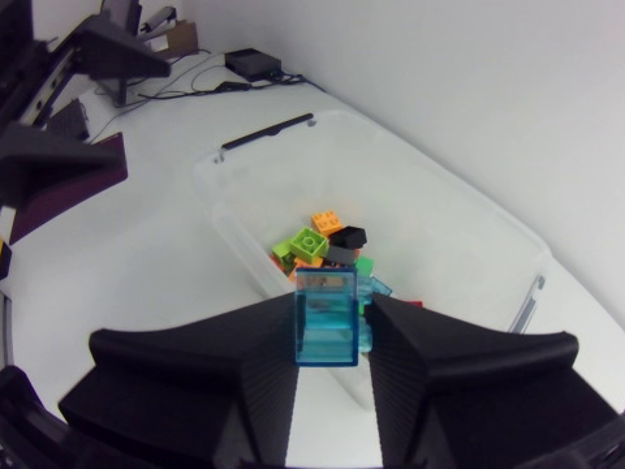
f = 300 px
Please report the distance between the lens and the surface at (x=205, y=275).
Answer: ~37.8 centimetres.
Please report the distance between the lens and the surface at (x=396, y=52).
Answer: ~52.2 centimetres.
Please report the distance between the lens and the surface at (x=490, y=233).
Answer: ~22.9 centimetres.
Please report the distance between the lens and the surface at (x=583, y=297).
Answer: ~34.0 centimetres.
Please report the distance between the lens and the surface at (x=570, y=85).
Answer: ~26.5 centimetres.
Please report the distance between the lens and the surface at (x=352, y=233).
Answer: ~35.7 centimetres.
Compute the depth of the surface at (x=228, y=43) in camera coordinates.
Answer: ~123.3 centimetres.
Estimate how far the surface at (x=490, y=233) lies from the surface at (x=228, y=43) in the physical scene.
Answer: ~151.1 centimetres.
